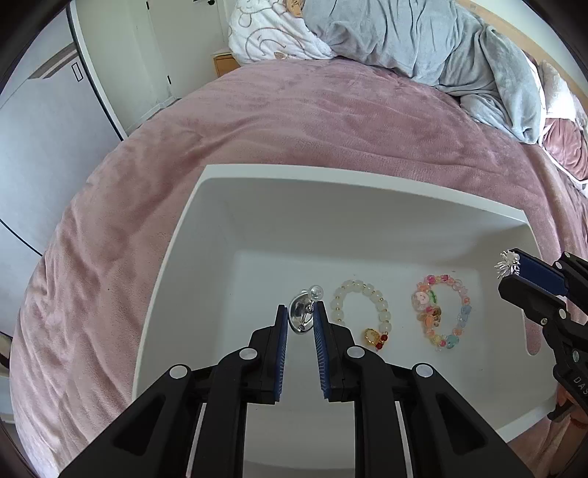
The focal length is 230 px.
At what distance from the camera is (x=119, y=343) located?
16.4 cm

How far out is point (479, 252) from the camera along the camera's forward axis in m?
0.178

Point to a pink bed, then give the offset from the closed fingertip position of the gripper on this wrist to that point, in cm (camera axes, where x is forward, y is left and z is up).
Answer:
[294, 121], offset (19.8, 0.2, 25.2)

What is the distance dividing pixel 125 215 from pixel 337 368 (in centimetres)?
29.1

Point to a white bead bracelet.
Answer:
(362, 313)

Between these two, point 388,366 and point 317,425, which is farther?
point 317,425

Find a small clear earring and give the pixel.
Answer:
[316,292]

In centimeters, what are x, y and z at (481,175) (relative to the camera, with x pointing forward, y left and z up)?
(27.4, -32.2, 13.5)

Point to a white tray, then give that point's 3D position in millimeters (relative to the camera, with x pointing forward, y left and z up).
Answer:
(176, 257), at (118, 69, -2)

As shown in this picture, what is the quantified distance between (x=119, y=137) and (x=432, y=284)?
68.58 inches

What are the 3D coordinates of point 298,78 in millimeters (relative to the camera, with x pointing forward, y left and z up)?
(433, -6, 433)

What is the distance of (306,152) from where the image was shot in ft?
0.956

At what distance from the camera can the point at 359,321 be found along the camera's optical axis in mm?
189

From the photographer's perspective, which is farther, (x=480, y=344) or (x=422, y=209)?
(x=480, y=344)

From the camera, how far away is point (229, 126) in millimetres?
319

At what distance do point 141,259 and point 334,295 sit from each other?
20.9cm

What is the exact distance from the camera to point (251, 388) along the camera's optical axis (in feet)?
0.218

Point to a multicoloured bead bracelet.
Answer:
(439, 313)

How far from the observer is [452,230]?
0.157m

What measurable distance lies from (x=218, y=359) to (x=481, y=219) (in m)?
0.255

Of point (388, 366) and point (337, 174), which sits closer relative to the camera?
point (388, 366)

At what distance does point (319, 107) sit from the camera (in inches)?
14.14
